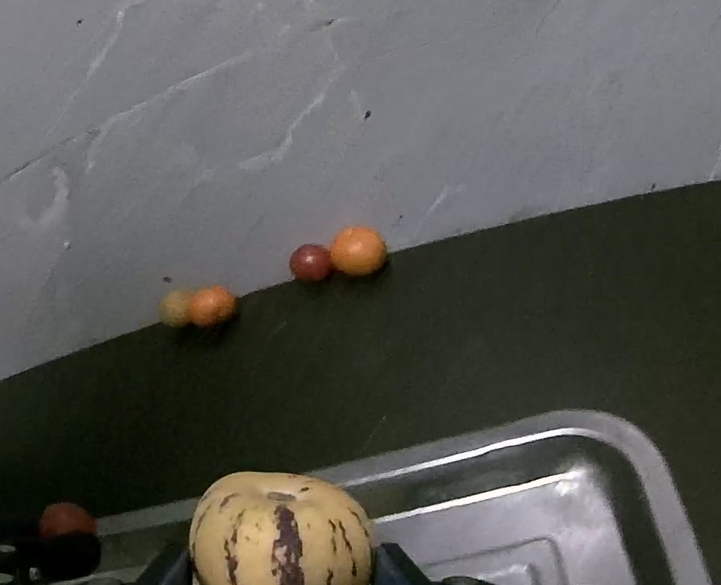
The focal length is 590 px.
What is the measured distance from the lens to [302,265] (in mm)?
348

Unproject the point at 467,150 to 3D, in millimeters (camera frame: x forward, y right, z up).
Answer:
(322, 60, 80)

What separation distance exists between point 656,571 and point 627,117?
244mm

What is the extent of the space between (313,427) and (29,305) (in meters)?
0.25

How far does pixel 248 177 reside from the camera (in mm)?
332

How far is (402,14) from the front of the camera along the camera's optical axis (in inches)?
10.96

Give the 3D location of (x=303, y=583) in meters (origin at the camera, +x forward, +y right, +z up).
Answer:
(0.116, -0.012, -0.062)

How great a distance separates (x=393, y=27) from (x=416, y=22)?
0.038ft

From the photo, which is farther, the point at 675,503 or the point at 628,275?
the point at 628,275

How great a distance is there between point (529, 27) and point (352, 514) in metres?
0.26

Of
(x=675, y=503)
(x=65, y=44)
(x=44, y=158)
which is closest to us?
(x=675, y=503)

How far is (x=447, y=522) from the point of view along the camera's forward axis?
7.95 inches

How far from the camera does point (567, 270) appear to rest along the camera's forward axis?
0.29 meters

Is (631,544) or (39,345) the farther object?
(39,345)

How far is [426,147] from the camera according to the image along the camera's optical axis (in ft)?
1.06

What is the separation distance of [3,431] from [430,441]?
1.010ft

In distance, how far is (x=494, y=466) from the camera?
0.21 meters

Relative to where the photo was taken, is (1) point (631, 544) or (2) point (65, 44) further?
(2) point (65, 44)

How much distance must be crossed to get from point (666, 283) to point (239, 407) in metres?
0.22

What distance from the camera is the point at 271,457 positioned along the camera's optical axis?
0.843ft

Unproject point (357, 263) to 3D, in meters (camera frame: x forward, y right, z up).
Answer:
(0.332, -0.002, 0.017)

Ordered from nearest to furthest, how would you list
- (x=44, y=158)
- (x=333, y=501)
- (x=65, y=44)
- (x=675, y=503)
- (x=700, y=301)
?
(x=333, y=501) < (x=675, y=503) < (x=700, y=301) < (x=65, y=44) < (x=44, y=158)

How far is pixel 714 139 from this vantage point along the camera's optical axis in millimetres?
304
